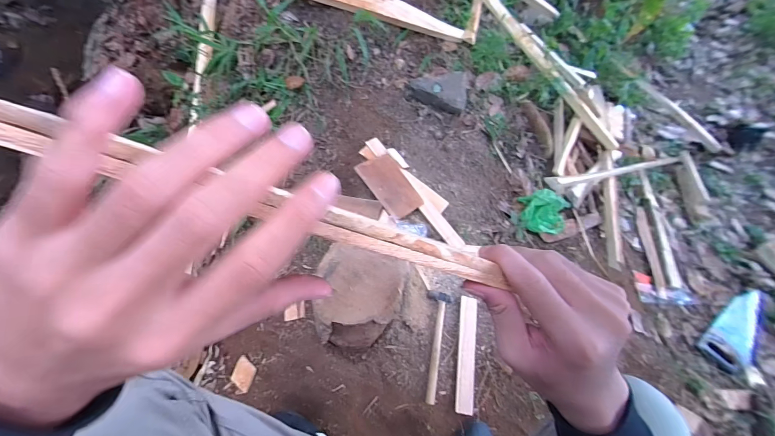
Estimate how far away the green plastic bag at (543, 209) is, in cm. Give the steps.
Opposite edges: (518, 202), (568, 202)
Physical span ~ 16.1 cm
Apparent span = 568 - 518 = 50 px
Focal length ~ 340 px
Depth = focal length * physical span / apparent span = 340 * 16.1 / 50 = 109.5 cm
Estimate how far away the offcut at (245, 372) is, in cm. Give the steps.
Opposite edges: (250, 361), (237, 393)
Physical span ~ 7.7 cm
Apparent span = sqrt((250 - 237)**2 + (393 - 361)**2) = 35 px
Depth = focal length * physical span / apparent span = 340 * 7.7 / 35 = 74.8 cm
